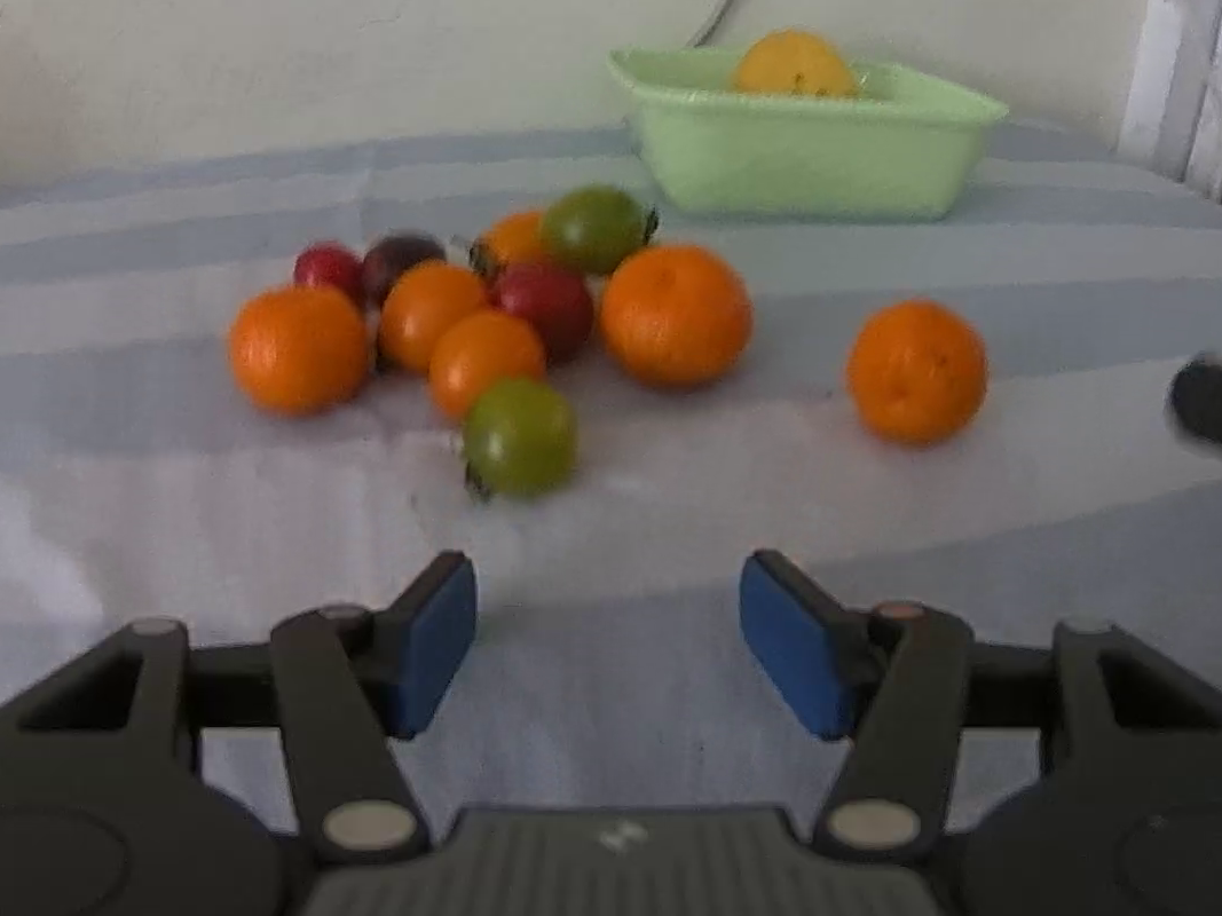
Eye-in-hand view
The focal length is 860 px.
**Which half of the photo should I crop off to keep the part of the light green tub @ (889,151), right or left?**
left

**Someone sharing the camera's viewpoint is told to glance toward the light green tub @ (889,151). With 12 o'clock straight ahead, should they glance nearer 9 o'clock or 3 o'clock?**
3 o'clock

